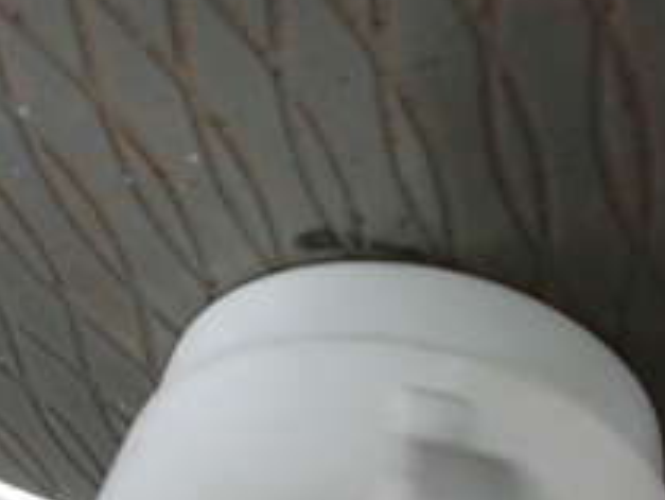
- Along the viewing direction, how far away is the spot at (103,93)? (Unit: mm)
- 99 mm
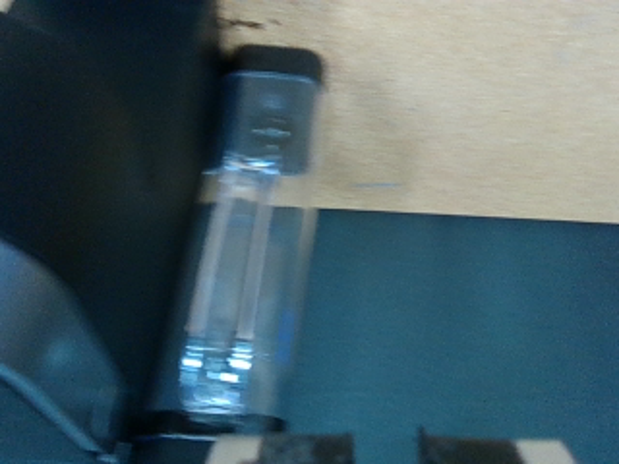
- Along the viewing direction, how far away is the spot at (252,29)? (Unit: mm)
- 436 mm
